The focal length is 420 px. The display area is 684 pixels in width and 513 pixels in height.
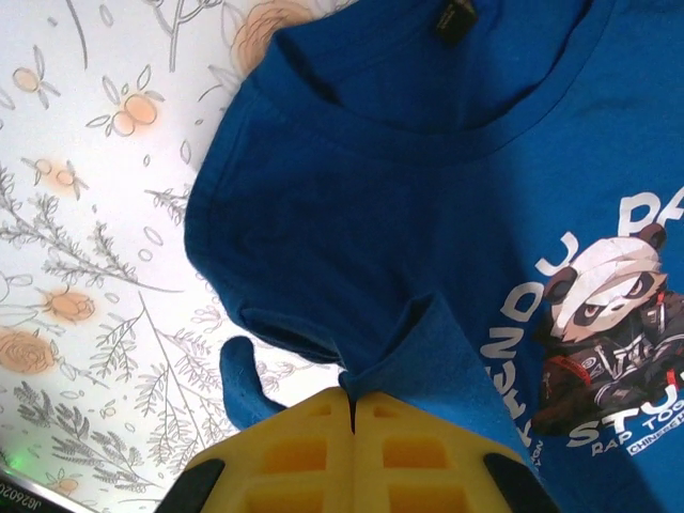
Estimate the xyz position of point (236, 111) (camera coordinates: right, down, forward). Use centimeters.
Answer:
(-4.7, -6.3, 18.0)

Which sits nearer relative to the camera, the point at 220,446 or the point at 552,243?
the point at 220,446

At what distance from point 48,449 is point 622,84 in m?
0.382

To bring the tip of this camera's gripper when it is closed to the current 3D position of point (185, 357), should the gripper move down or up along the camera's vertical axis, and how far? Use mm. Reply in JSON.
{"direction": "down", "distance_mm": 23}

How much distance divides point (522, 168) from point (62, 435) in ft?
1.000

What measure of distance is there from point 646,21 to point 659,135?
62mm

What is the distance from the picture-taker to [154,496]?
0.280 m

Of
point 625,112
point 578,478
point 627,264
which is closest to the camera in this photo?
point 625,112

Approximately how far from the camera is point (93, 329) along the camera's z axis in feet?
0.715

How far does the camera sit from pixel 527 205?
0.763ft

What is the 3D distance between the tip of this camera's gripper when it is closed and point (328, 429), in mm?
22

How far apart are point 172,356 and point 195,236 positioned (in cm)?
7.8

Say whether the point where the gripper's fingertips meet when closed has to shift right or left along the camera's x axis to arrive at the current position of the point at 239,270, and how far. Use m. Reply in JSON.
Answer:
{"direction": "left", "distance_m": 0.054}

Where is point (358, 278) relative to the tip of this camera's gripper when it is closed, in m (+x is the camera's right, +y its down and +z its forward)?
(0.005, -0.023, 0.131)

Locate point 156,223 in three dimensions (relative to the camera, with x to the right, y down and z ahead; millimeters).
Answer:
(-91, -16, 200)

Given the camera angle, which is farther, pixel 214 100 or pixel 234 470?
pixel 214 100

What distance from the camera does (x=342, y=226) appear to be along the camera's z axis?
21.7cm

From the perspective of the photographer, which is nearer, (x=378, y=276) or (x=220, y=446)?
(x=220, y=446)

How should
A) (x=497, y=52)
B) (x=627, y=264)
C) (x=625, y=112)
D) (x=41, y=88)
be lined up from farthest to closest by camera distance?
(x=627, y=264)
(x=625, y=112)
(x=497, y=52)
(x=41, y=88)

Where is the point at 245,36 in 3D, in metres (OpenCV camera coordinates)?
(-0.042, -0.092, 0.172)

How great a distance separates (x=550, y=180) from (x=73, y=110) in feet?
0.771

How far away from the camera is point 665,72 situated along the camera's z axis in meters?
0.214

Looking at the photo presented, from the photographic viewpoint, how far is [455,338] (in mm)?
106

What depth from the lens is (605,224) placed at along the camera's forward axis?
0.248 metres

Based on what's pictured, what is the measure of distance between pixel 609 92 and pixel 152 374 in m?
0.292

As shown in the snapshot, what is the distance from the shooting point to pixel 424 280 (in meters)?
0.238

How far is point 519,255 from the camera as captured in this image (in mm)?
246
